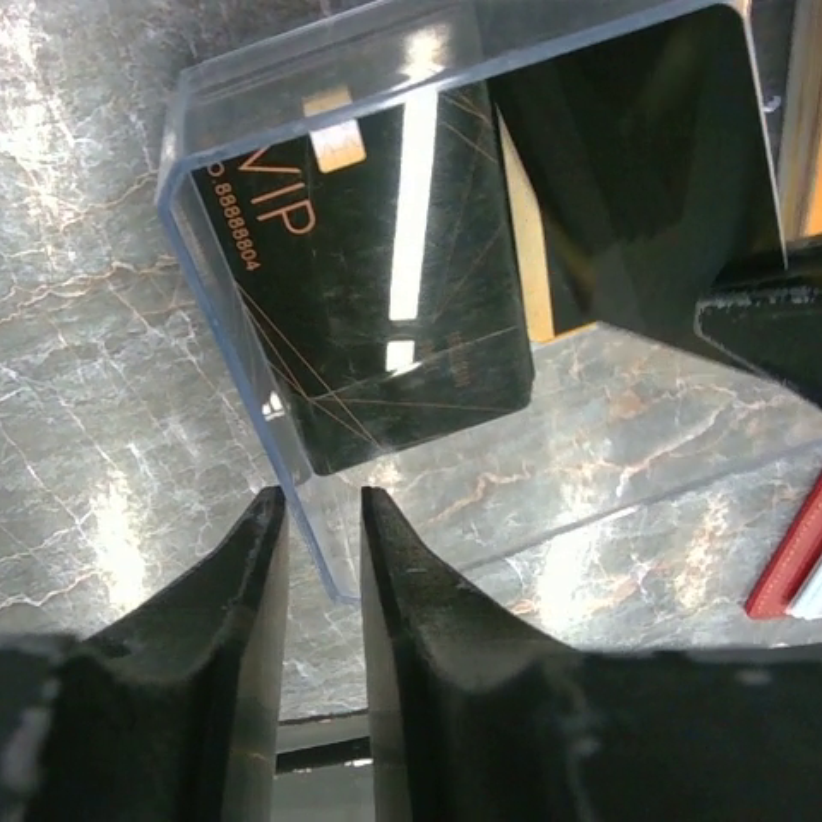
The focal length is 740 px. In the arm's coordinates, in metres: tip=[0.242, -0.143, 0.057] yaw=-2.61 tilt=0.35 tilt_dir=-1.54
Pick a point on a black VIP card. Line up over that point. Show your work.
Black VIP card: at (360, 213)
Where the gripper would land: (307, 442)
Offset right in the picture ≈ 0.011 m
Offset up in the picture ≈ 0.053 m
Picture right, in the arm's axes = (cos(yaw), sin(yaw)) = (cos(-2.61), sin(-2.61)) = (-0.862, -0.507)
Picture up, in the arm's axes = (-sin(yaw), cos(yaw)) = (0.507, -0.862)
Move = offset right · picture right + offset up · picture up = 0.011 · (-0.862, -0.507) + 0.053 · (0.507, -0.862) = (0.017, -0.051) m
Target = tip + move = (0.242, -0.143) + (0.017, -0.051) = (0.259, -0.194) m
Length of the move = √(0.017² + (-0.051)²) = 0.054 m
Lined up to begin with (within 0.02 m)? 0.054 ≥ 0.02, so no
